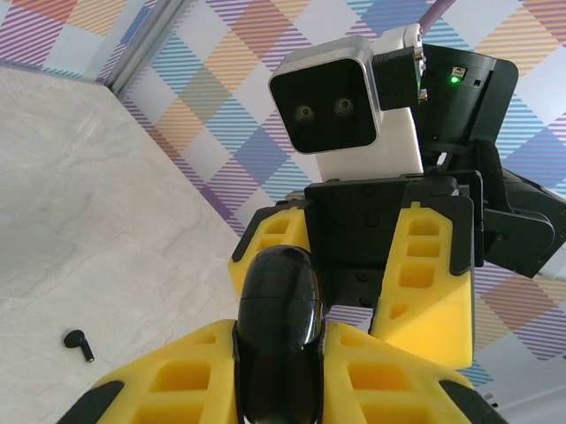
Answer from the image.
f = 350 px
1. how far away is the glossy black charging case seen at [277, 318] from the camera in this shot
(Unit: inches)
2.9 inches.
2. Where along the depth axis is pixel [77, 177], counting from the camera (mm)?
463 millimetres.
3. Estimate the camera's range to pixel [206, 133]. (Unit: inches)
29.2 inches.
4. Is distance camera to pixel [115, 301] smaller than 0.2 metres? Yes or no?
No.
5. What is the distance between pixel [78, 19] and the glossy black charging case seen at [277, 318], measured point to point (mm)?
703 millimetres.
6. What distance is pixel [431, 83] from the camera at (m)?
0.201 metres.
